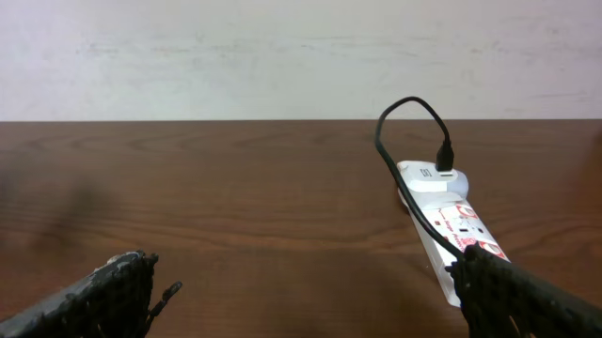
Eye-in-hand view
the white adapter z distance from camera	13.0 inches
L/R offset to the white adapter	5.9 inches right
